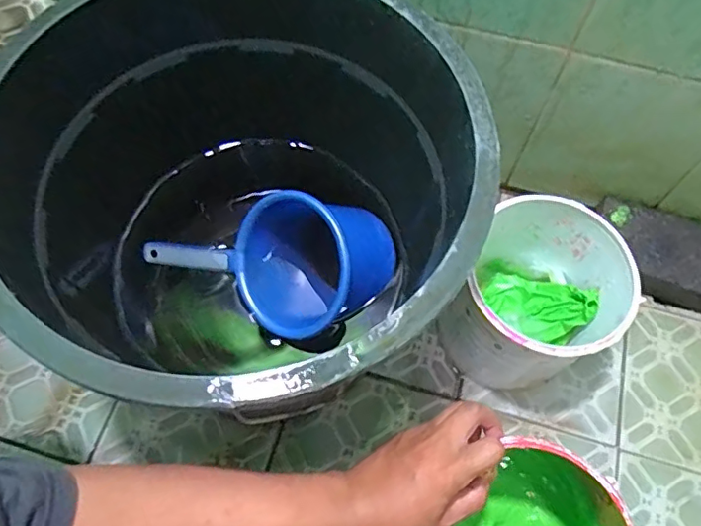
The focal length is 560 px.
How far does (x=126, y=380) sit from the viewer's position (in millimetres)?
326

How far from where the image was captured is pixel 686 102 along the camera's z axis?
0.621 meters

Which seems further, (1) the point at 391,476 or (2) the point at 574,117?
(2) the point at 574,117

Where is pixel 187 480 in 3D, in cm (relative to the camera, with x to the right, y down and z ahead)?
(-11.6, 15.4, 39.5)

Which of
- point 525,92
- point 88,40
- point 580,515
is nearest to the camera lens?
point 88,40

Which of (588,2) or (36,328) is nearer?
(36,328)

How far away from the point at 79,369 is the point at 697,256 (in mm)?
755

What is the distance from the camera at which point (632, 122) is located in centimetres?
66.3

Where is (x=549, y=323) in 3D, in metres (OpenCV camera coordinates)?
(0.247, 0.076, 0.693)

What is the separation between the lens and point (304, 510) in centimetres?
41.2

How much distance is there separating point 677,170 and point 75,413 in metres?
0.819

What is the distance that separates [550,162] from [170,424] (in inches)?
23.67

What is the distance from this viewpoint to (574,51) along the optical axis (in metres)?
0.611

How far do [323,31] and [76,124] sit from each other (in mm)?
252

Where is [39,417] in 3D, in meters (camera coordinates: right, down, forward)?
(-0.385, 0.191, 0.689)

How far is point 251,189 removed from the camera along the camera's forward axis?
70.2 centimetres

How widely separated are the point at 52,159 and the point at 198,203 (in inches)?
7.87

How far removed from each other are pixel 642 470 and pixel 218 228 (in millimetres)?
610

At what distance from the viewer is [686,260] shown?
0.744 meters

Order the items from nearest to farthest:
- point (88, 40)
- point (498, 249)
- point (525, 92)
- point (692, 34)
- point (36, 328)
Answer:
point (36, 328)
point (88, 40)
point (692, 34)
point (525, 92)
point (498, 249)

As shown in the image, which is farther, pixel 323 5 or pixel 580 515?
pixel 580 515

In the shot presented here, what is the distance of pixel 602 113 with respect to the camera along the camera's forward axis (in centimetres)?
66.5

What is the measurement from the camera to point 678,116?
0.641 meters
